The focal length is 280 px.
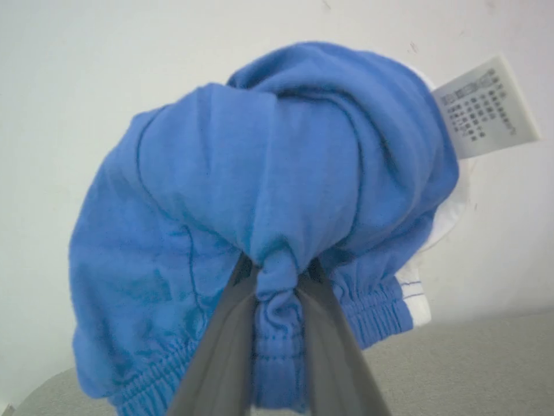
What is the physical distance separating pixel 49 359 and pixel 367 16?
0.737 meters

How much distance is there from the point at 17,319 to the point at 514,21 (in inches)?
33.97

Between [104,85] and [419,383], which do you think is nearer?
[104,85]

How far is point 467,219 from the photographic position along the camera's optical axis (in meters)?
0.468

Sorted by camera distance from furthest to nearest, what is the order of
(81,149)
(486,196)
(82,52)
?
(486,196)
(81,149)
(82,52)

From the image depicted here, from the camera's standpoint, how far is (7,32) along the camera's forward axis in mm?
307

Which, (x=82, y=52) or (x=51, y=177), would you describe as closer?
(x=82, y=52)

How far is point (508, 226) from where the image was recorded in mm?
484

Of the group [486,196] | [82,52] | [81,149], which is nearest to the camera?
[82,52]

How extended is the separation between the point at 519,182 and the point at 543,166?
4.7 centimetres

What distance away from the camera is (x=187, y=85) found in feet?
1.136

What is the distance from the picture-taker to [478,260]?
510 millimetres

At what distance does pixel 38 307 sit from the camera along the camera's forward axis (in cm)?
46.0

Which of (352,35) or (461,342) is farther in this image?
(461,342)

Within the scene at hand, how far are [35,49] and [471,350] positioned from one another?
722 mm

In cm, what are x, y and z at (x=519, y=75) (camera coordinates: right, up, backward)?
(34.3, 18.8, -37.8)

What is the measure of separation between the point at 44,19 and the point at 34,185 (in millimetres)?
202

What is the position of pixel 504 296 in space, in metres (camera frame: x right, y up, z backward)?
(0.462, -0.180, -0.560)

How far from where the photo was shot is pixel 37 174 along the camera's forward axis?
370 mm

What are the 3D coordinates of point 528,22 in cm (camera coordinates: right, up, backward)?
(34.1, 25.1, -35.2)

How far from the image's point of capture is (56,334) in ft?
1.593

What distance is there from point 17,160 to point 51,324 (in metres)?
0.280

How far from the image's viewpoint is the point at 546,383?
381mm
